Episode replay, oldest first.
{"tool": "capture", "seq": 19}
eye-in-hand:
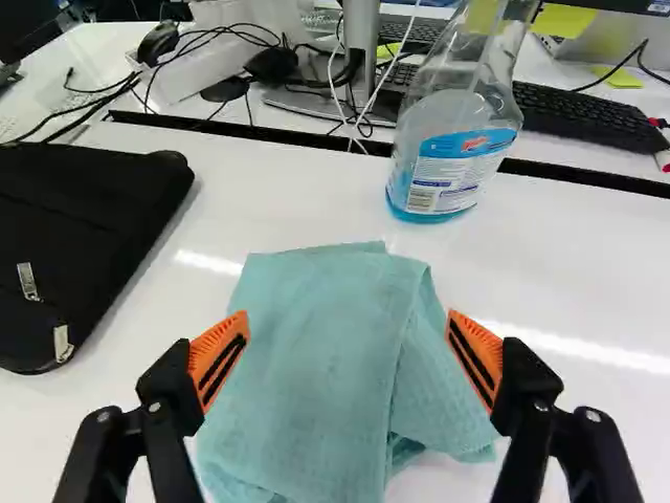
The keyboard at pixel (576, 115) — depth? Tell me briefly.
It's roughly 36.4 centimetres from the lens.
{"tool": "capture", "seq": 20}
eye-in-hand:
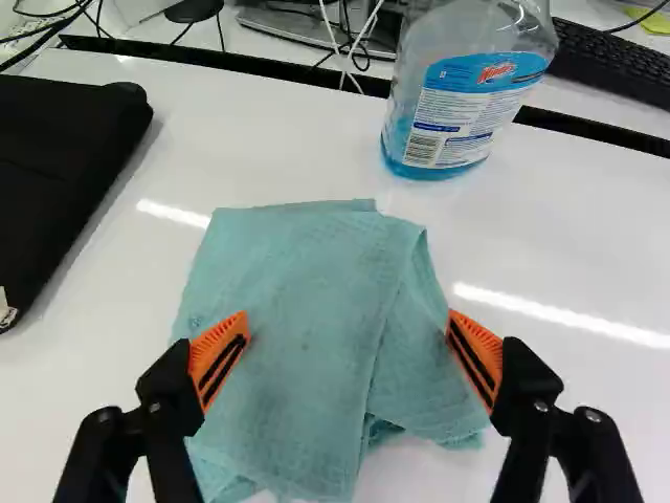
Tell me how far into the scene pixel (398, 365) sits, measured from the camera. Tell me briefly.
Its depth is about 16.5 centimetres.
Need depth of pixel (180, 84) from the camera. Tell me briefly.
30.9 centimetres.
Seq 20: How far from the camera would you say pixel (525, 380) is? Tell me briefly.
Pixel (525, 380) sits about 10.5 centimetres away.
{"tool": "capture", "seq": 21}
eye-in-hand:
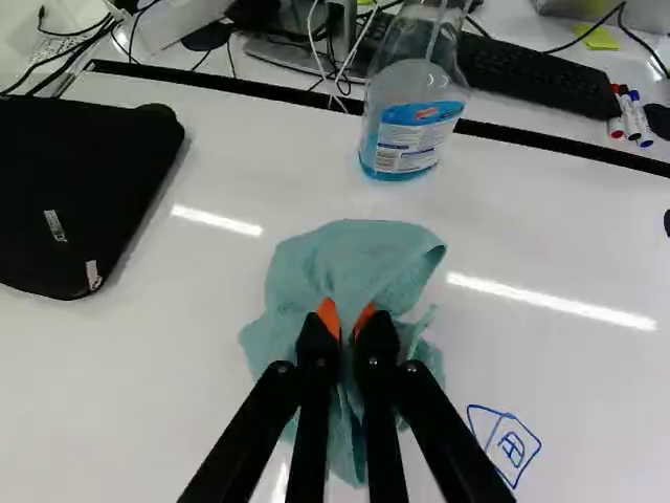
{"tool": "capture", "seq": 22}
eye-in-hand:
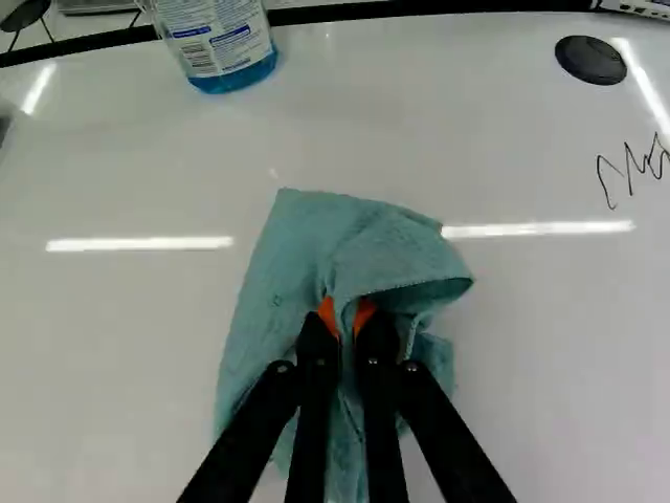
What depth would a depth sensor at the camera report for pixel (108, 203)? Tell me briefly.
25.7 centimetres, roughly.
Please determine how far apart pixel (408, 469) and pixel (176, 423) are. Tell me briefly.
Looks like 17.6 centimetres.
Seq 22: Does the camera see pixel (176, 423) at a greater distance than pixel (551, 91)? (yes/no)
No
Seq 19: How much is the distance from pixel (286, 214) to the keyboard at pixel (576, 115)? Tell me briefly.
Looks like 45.2 centimetres.
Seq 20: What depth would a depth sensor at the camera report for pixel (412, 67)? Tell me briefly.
Pixel (412, 67) sits about 17.6 centimetres away.
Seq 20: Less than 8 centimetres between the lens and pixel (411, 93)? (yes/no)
No
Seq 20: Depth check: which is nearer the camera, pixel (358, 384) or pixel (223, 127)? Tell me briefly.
Pixel (358, 384), it seems.
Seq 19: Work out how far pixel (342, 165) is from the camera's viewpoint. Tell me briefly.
36.1 centimetres, roughly.
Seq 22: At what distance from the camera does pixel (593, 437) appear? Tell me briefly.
The depth is 17.9 centimetres.
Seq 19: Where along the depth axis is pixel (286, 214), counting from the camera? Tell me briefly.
About 31.7 centimetres from the camera.
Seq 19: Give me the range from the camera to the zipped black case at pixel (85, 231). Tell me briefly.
That's 24.9 centimetres.
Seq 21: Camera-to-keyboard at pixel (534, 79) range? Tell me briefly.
39.4 centimetres, roughly.
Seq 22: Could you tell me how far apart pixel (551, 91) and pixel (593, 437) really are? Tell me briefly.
roughly 34.8 centimetres
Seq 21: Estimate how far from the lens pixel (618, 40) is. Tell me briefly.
47.5 centimetres, roughly.
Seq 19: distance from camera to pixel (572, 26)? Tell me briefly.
Close to 36.4 centimetres.
